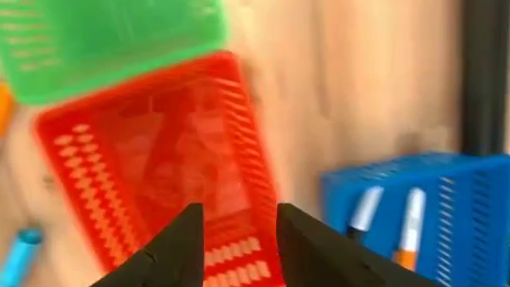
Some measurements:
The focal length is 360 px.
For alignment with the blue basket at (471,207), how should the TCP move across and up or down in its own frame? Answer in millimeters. right by 175, then down by 67
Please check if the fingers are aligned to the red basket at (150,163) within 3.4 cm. No
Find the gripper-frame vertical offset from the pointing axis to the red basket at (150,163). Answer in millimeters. down by 39
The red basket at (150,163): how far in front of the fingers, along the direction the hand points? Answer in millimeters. 138
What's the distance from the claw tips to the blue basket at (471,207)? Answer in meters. 0.225
